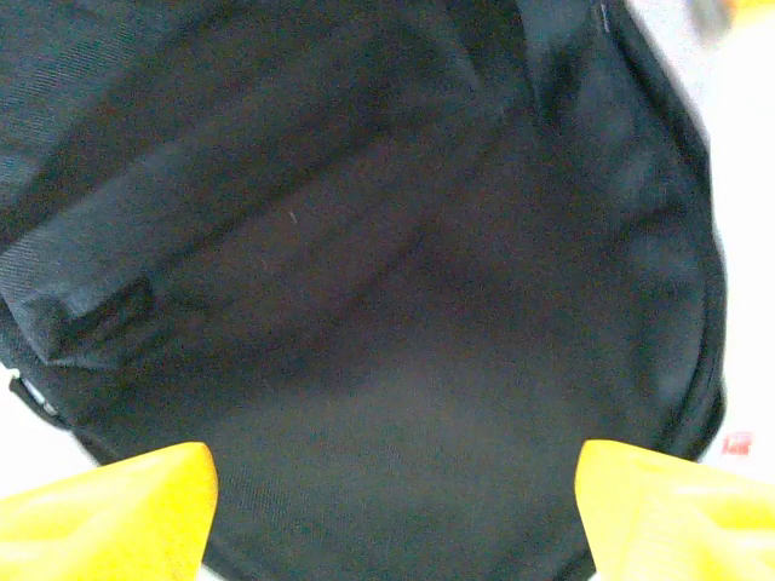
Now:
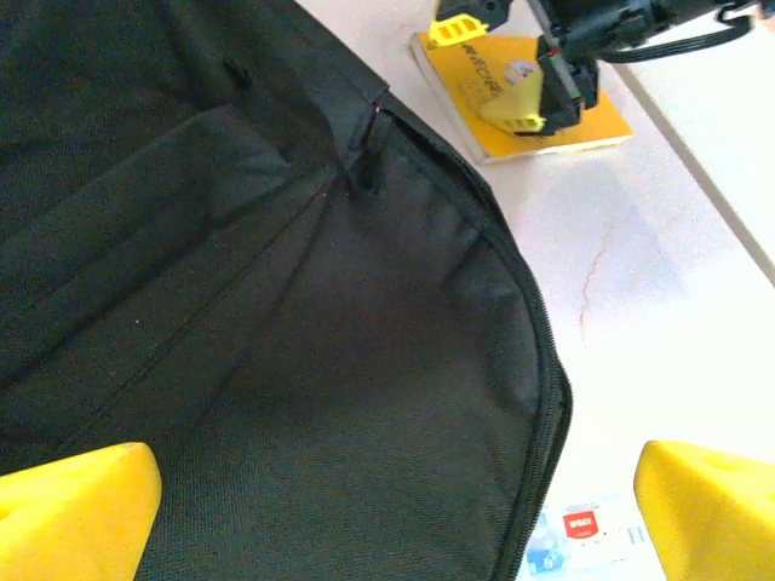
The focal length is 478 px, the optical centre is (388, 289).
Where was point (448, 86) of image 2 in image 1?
out of view
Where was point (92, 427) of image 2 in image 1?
[340, 309]
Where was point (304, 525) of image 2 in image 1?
[513, 417]
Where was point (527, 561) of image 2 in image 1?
hidden
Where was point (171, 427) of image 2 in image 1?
[404, 316]
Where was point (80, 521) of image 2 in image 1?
on the gripper
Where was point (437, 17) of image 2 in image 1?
out of view
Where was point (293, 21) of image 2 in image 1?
out of view
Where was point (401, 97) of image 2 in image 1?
out of view
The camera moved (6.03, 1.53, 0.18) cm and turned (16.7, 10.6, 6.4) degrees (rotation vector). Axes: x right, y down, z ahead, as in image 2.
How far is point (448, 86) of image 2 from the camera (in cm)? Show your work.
Same point in image 1: out of view, so can't triangulate
Depth by eye ≈ 41.2 cm
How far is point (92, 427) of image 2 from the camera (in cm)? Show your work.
Same point in image 1: (340, 309)
Lens distortion: small
Corrected for the turn = (340, 309) rotated by (-16.7, -10.6, -6.4) degrees = (253, 469)
Parallax in x = 253 − 92 = 161 px
Pixels from centre = 253 − 388 = -135 px
Depth = (focal length × move right − pixels from centre × move ahead) ÷ parallax = (478 × 6.03 − (-135) × 0.18) ÷ 161 = (2882.34 − (-24.3)) ÷ 161 = 2906.64 ÷ 161 = 18.1 cm
